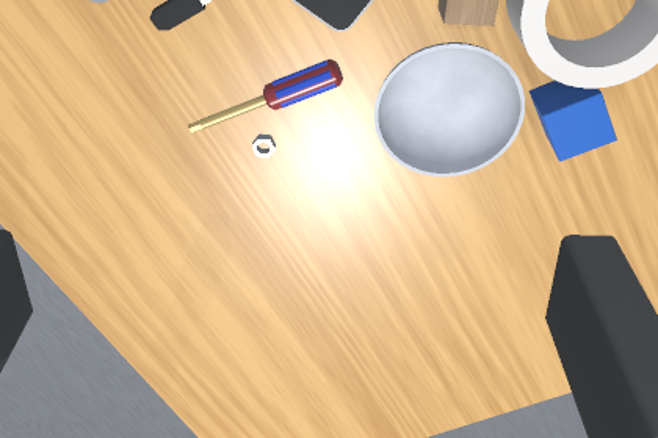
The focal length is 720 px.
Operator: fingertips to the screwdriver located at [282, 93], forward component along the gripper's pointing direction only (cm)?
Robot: Approx. 39.2 centimetres.
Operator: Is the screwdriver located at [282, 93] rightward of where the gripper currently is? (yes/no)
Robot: No.
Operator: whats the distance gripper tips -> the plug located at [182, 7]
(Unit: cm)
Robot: Approx. 42.8 centimetres.
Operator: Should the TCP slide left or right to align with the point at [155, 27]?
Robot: Left.
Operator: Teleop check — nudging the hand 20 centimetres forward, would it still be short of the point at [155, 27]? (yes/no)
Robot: Yes.
